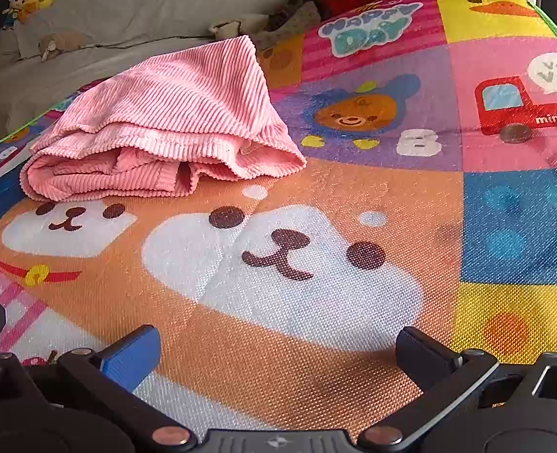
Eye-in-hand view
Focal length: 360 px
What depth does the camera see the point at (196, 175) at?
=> about 23.0 cm
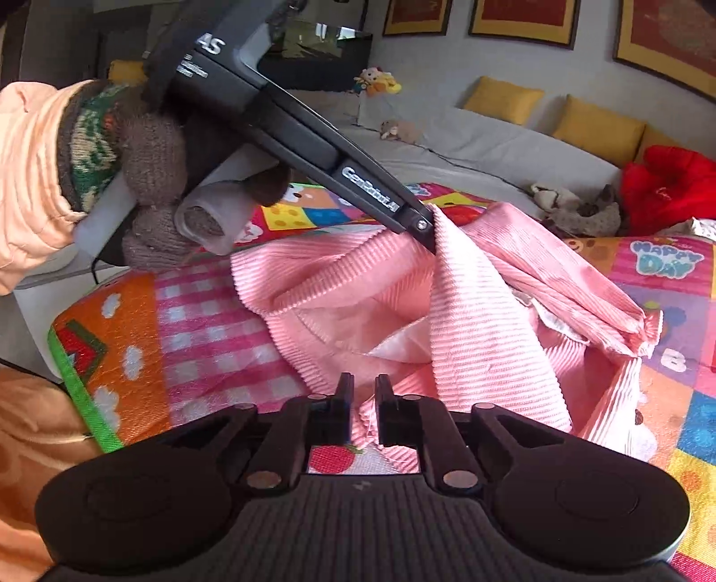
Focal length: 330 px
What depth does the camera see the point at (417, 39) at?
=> about 173.3 cm
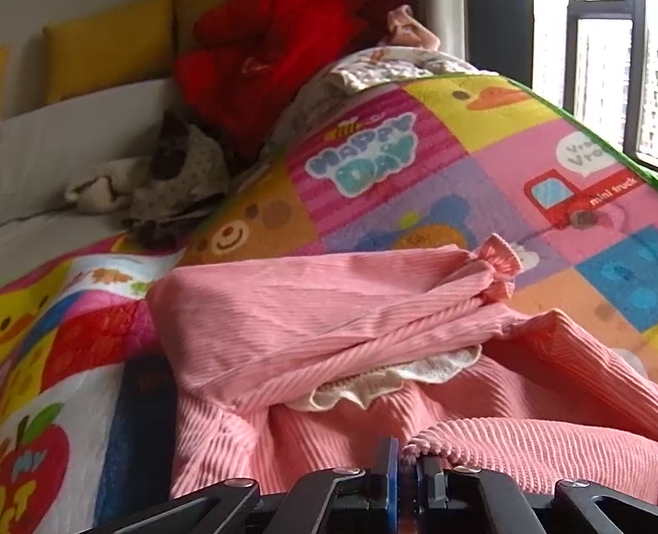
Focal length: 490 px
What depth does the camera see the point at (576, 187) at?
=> about 45.2 cm
